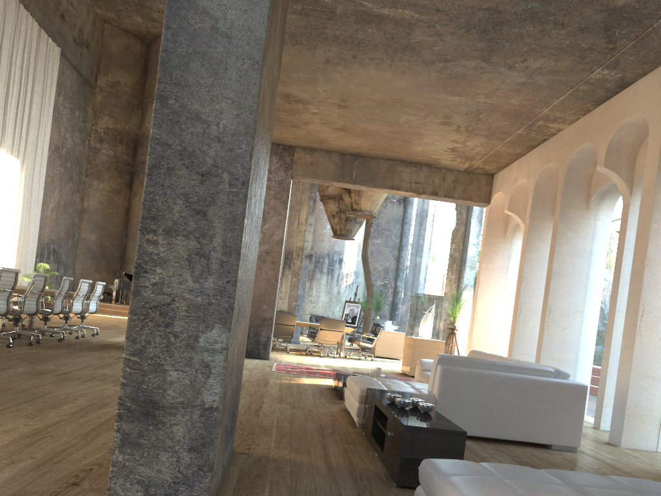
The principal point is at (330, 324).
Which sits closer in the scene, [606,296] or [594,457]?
[594,457]

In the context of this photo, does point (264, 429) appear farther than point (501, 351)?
No

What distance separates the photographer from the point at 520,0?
4.92m

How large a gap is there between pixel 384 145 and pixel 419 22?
12.9 ft

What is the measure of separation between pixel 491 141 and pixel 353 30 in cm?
358

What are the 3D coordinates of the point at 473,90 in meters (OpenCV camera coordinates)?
(1.73, -2.83, 6.85)

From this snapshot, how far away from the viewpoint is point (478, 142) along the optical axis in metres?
8.69

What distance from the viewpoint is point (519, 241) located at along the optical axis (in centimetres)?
2848

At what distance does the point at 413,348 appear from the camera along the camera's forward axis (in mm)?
10350

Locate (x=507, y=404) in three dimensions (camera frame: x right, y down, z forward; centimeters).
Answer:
(156, 70, 499)

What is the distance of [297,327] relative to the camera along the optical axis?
16.3m

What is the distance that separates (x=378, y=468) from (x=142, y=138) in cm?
2366

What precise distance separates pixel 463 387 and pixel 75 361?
466 centimetres

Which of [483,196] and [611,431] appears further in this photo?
[483,196]

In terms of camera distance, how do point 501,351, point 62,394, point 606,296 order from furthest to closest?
point 606,296
point 501,351
point 62,394

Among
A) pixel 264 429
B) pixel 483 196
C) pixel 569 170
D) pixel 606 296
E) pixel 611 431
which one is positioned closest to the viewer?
pixel 264 429

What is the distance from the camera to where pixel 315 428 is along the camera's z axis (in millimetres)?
4655

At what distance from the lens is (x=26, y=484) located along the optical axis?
2585mm

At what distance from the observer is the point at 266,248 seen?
10.1 metres

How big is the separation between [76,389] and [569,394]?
4.38 meters

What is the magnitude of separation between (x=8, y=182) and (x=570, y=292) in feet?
53.1

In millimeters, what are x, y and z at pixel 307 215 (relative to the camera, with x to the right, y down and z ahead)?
(-654, -3120, 16189)

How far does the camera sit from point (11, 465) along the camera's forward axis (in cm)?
282
